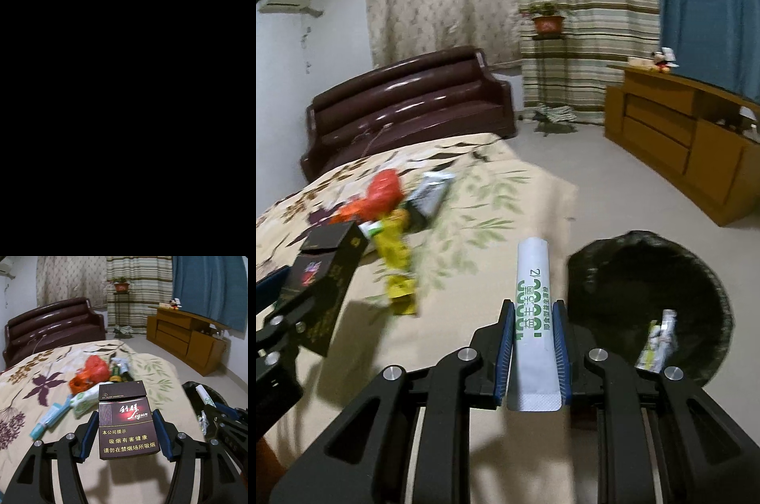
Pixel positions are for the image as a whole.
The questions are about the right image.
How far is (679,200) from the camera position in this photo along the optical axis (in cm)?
113.7

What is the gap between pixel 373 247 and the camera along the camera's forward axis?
219mm

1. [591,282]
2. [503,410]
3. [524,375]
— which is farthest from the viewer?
[591,282]

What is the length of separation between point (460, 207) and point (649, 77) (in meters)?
1.545

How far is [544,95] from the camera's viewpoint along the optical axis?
1.986m

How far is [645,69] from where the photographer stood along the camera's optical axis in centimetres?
112.7

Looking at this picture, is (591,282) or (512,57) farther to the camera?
(512,57)

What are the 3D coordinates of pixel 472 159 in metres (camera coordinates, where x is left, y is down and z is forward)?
(0.060, -0.146, 0.371)

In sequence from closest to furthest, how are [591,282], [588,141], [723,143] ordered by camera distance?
[591,282] < [723,143] < [588,141]

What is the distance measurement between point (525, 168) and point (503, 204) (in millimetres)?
88

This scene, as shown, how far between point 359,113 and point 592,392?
2.579 m

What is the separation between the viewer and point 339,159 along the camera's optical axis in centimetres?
151.1

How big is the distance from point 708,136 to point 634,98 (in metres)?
0.678

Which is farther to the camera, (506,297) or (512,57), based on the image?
(512,57)

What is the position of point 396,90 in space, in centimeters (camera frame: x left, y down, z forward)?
(110.5, -150.0, 178.0)

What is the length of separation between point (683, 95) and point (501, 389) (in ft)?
4.795

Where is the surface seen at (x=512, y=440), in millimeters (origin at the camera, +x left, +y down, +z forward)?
(1, 101, 104)

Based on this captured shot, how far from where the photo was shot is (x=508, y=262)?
187mm

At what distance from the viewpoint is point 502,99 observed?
178.8 centimetres

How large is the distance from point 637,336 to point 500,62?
271.9 cm

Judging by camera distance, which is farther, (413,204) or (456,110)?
(456,110)

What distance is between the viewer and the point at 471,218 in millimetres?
233

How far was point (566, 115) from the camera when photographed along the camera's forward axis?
6.311 ft
